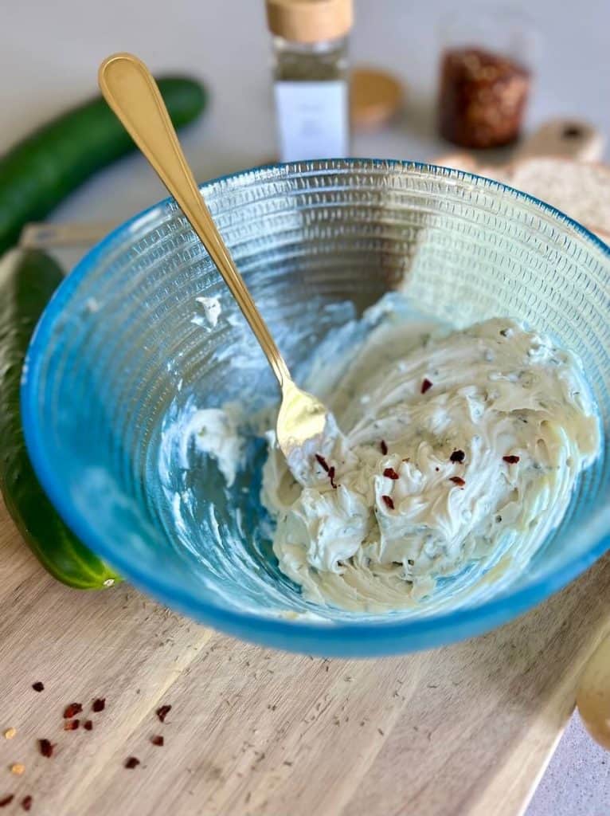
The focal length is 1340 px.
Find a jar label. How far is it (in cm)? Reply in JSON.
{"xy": [311, 119], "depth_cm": 68.0}
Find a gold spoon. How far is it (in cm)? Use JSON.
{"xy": [182, 188], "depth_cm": 52.5}
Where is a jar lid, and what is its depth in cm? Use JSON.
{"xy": [373, 97], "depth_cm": 75.3}
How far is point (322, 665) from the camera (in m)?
0.52
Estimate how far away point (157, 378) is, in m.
0.55
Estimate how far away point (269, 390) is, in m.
0.59
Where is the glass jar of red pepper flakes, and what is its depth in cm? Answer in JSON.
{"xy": [484, 76], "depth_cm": 70.4}
